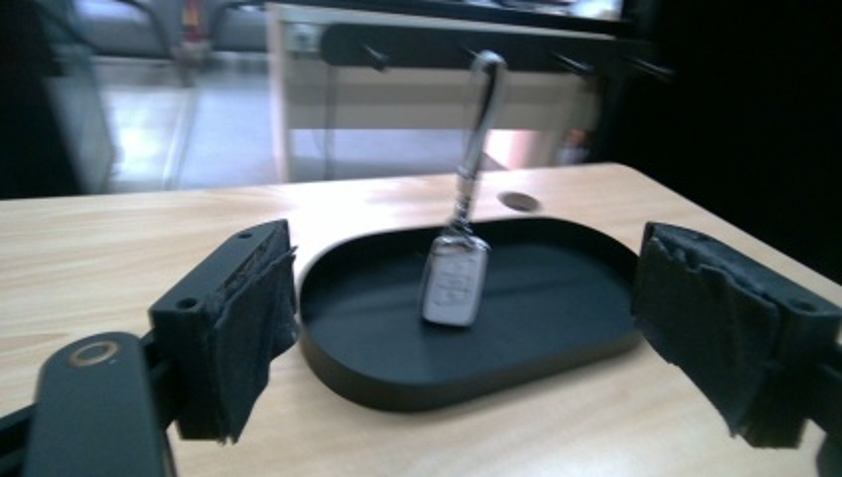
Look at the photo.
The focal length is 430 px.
Write the position of the key fob relative to the camera as x, y, z, in cm, using the axes x forward, y left, z up.
=> (30.1, -2.3, -2.5)
